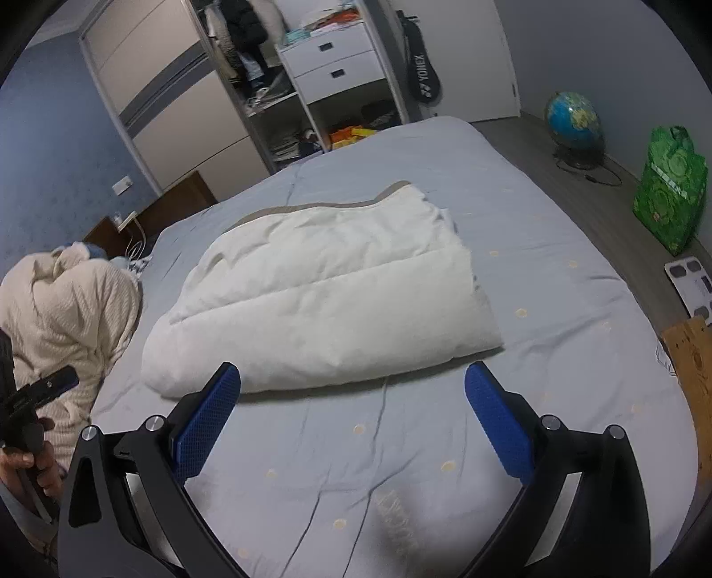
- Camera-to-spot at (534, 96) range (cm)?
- 130.8cm
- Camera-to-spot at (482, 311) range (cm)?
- 23.3cm
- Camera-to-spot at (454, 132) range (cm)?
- 74.9cm
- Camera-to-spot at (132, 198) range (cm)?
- 142.4cm
